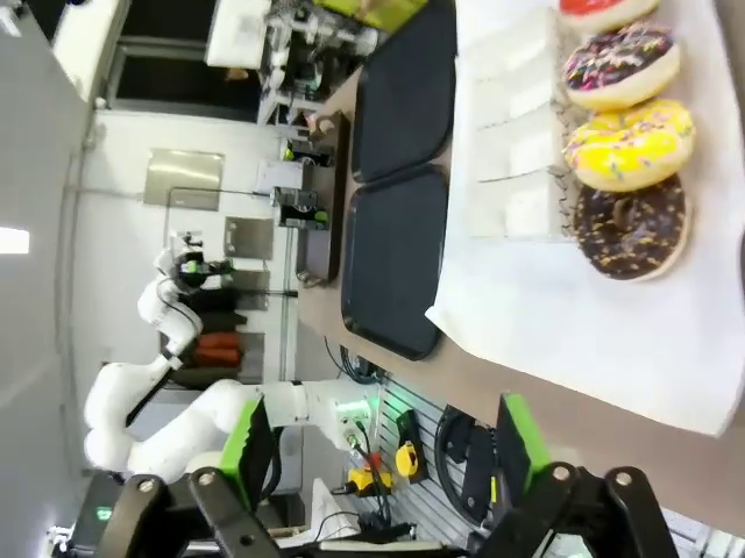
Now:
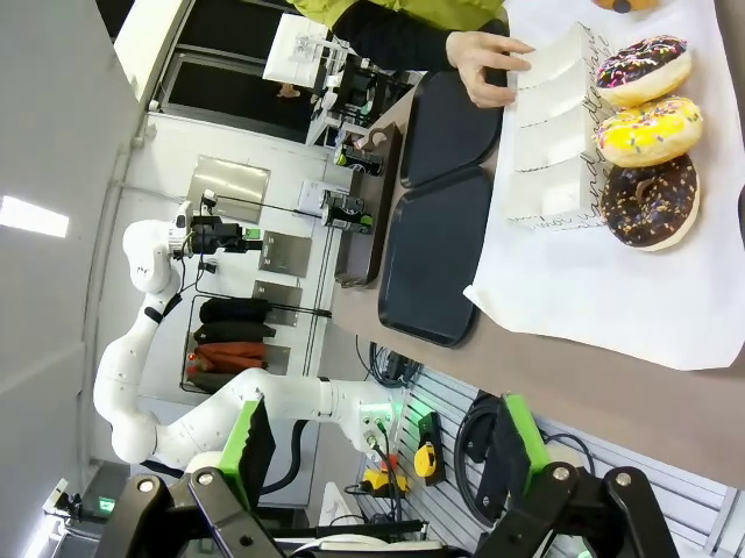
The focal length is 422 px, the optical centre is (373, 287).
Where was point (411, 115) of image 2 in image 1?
[357, 103]
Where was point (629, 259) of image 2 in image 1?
[605, 288]
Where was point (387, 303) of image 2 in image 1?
[349, 307]
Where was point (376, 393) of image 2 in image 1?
[351, 391]
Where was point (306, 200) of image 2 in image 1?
[263, 181]
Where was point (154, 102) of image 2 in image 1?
[101, 100]
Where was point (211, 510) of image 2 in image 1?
on the gripper
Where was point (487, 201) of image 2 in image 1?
[443, 205]
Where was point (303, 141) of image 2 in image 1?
[254, 121]
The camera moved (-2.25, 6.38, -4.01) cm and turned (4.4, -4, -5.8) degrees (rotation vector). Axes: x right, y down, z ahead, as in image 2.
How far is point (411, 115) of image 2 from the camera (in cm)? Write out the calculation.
Match in image 1: (357, 103)
Lens distortion: too large to triangulate
Depth by eye ≈ 85.2 cm
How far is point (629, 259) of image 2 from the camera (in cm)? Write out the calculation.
Match in image 1: (605, 288)
Lens distortion: too large to triangulate
Depth by eye ≈ 31.3 cm
